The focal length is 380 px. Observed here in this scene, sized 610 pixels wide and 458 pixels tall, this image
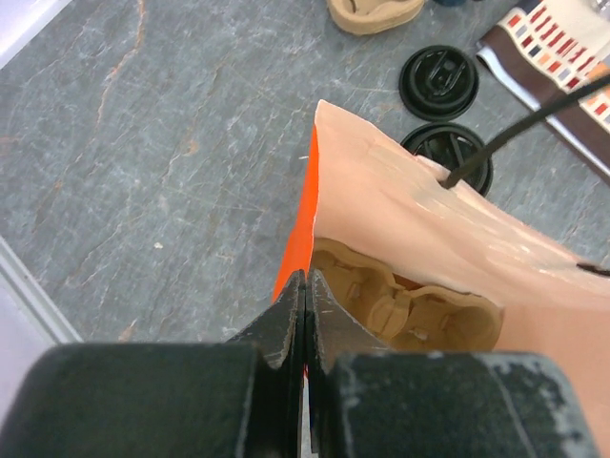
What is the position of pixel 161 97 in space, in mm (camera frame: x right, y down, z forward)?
(-187, -166, 466)

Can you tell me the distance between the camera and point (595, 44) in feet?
1.363

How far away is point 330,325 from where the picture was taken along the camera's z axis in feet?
0.294

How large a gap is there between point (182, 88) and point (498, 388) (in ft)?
1.656

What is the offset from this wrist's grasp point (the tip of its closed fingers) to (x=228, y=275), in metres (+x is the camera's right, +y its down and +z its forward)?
(-0.095, 0.035, 0.293)

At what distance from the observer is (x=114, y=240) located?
0.460 metres

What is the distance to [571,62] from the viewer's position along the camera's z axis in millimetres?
417

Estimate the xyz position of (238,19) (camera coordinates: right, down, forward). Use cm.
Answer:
(-8.9, -26.3, 46.3)

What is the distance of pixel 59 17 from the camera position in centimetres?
48.9

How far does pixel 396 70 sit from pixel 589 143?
9.07 inches

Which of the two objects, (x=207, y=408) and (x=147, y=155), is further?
(x=147, y=155)

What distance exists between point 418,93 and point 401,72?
4.0cm

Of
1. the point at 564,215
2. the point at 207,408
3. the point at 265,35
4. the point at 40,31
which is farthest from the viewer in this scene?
the point at 40,31

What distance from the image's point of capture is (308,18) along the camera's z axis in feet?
1.490

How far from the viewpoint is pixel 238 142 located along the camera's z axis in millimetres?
452

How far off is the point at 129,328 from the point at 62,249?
0.134 meters

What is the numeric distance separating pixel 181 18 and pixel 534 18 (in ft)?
1.380

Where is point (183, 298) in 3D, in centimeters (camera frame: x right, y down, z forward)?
(-15.2, 8.1, 44.6)

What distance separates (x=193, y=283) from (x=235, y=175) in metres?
0.139

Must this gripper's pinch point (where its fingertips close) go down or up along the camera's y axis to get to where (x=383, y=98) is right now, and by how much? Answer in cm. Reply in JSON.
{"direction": "up", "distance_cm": 17.3}

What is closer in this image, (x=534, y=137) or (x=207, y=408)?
(x=207, y=408)

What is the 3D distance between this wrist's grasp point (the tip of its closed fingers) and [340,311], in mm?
50

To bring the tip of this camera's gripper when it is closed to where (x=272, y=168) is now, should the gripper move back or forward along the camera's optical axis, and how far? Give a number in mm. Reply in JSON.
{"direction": "forward", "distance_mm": 297}

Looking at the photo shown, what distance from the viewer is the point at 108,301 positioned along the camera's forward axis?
1.494 feet

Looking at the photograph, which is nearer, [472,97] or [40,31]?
[472,97]

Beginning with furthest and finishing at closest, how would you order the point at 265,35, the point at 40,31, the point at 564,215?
the point at 40,31, the point at 265,35, the point at 564,215

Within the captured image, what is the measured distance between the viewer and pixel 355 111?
0.441 metres
